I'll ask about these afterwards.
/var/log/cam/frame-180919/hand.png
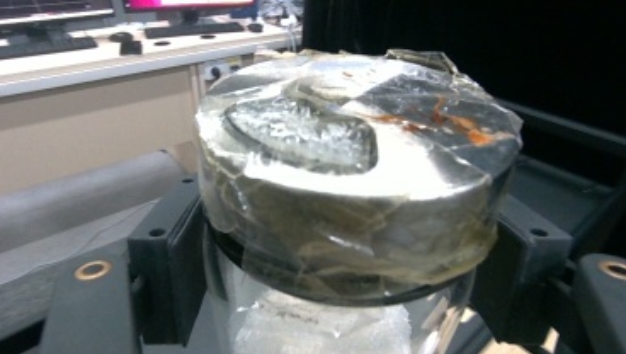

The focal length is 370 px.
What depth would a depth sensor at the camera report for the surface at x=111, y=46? About 1.4 m from the camera.
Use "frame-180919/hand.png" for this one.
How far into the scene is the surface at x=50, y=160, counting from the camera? Depth: 1.3 m.
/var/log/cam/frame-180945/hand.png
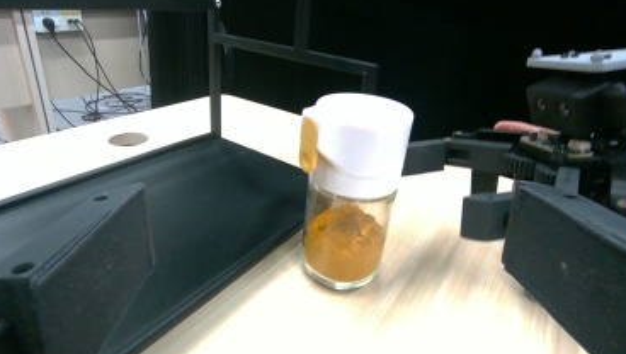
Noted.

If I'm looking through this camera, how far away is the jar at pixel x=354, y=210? It's roughly 0.2 m from the lens.
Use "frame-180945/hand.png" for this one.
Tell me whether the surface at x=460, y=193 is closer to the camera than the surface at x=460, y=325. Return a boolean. False
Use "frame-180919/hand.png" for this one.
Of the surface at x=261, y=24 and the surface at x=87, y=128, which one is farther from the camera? The surface at x=261, y=24 is the farther one.
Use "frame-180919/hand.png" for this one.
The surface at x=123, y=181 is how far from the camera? The camera is 1.9 m from the surface at x=123, y=181.
